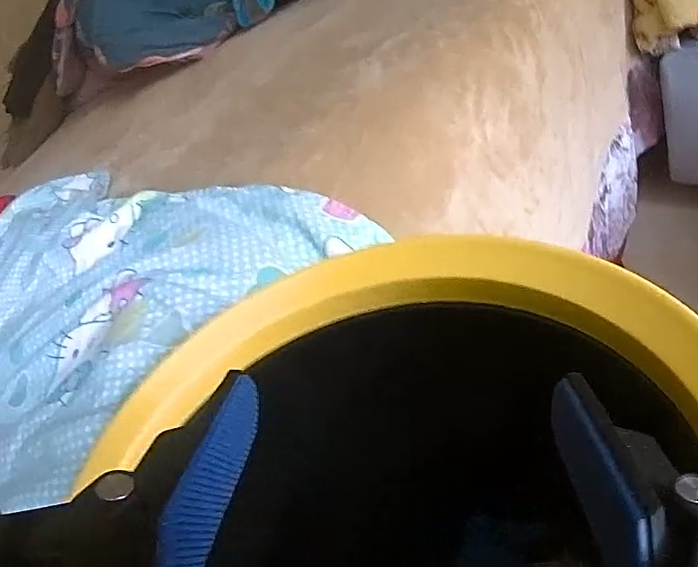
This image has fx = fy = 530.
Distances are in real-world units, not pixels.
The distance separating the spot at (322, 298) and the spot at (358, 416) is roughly 5.8 cm.
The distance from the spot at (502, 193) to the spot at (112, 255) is 32.8 cm.
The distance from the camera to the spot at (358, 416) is 23.9 cm.
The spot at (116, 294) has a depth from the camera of 32.5 cm.
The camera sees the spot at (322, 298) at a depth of 22.7 cm.
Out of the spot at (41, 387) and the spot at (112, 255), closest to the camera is the spot at (41, 387).
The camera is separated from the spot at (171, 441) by 9.4 cm.
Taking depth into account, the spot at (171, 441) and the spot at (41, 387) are 29.8 cm apart.
